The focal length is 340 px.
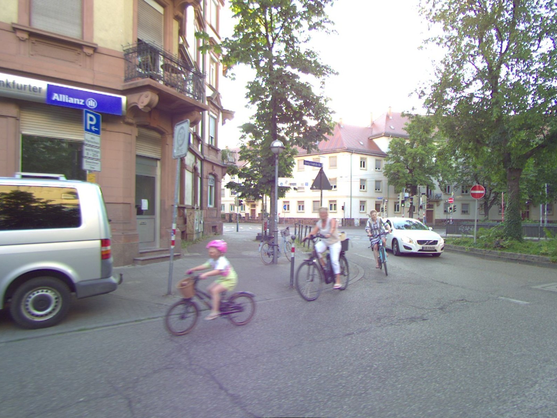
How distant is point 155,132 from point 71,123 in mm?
2340

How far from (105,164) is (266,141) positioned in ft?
16.6

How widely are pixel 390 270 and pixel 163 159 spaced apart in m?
7.44

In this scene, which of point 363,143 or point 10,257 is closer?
point 10,257

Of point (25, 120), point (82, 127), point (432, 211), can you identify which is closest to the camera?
point (82, 127)

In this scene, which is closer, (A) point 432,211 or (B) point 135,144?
(B) point 135,144

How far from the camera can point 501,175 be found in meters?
15.1

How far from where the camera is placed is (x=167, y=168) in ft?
35.7

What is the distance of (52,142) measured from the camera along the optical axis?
1277 cm

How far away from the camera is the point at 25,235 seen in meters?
4.62

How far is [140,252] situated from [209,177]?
13096 millimetres

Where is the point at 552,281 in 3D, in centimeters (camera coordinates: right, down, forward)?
(624, 159, 750)

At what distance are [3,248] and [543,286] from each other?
9505mm

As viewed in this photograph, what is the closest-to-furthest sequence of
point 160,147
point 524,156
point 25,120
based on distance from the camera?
point 25,120, point 160,147, point 524,156

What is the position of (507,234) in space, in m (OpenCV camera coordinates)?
(10.02, 1.08, 14.50)

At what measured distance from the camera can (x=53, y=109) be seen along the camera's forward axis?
879cm

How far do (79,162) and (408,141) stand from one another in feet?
157

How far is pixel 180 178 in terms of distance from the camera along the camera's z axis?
54.0 feet

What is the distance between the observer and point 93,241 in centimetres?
503

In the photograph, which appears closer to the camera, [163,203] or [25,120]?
[25,120]

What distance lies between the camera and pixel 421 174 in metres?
45.2

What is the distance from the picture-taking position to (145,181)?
1386 centimetres

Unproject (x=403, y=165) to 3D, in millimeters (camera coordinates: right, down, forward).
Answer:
(17675, -5882, 47725)
